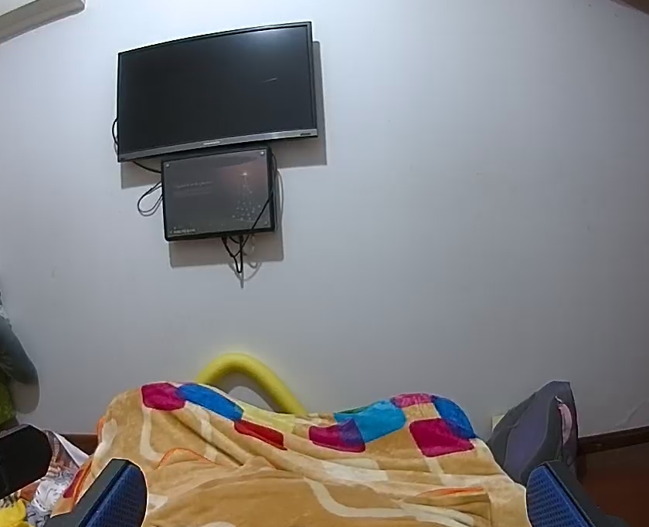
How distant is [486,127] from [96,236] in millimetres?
1500

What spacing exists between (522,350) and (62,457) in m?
1.580

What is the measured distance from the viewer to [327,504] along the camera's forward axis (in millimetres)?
552

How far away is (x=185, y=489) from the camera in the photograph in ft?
2.126

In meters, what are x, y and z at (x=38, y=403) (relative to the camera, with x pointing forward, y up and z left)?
(1.721, -0.554, 1.237)

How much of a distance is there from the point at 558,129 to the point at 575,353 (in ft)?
2.882

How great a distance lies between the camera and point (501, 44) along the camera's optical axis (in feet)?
5.318

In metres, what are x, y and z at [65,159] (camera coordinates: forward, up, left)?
(1.673, 0.447, 1.019)

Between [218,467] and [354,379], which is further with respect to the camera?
[354,379]

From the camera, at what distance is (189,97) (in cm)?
157.6

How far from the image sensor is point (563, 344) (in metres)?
1.669

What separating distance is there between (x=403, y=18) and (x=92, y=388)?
1.871m

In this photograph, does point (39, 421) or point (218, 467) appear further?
point (39, 421)

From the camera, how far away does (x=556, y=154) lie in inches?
64.44

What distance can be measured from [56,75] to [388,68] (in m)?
1.333

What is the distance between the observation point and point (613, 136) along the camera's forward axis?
1.627 metres

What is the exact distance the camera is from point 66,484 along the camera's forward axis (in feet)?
2.549

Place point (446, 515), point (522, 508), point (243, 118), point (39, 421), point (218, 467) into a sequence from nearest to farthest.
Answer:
point (446, 515) → point (522, 508) → point (218, 467) → point (243, 118) → point (39, 421)

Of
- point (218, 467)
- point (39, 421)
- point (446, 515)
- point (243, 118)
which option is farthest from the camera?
point (39, 421)

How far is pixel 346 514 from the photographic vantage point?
0.533 metres

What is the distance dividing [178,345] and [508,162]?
1.388 m

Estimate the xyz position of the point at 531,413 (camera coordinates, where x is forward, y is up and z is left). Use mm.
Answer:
(1485, -501, -723)
